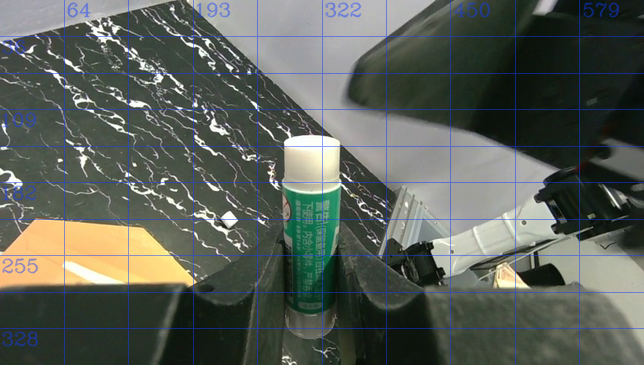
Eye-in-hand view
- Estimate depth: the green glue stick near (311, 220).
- 105 millimeters
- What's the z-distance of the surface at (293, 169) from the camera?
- 101 millimeters
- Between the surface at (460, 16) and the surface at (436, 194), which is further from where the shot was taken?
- the surface at (436, 194)
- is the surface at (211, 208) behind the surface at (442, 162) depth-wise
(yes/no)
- no
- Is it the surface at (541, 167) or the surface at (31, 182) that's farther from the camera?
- the surface at (541, 167)
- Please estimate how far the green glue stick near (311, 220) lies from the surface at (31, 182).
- 471 millimeters
